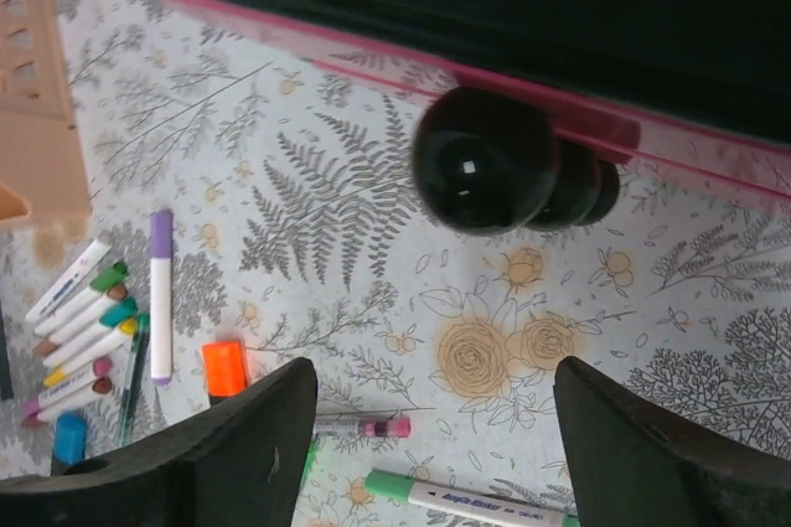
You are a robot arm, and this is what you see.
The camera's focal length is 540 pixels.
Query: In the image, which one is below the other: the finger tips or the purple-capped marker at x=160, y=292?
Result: In the image, the finger tips are below the purple-capped marker at x=160, y=292.
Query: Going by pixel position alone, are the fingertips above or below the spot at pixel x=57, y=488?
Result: In the camera image, the fingertips are above the spot at pixel x=57, y=488.
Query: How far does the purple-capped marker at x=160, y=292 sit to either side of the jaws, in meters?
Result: Around 0.189 m left.
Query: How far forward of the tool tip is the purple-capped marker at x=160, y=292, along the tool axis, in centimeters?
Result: 15.8 cm along the approach axis.
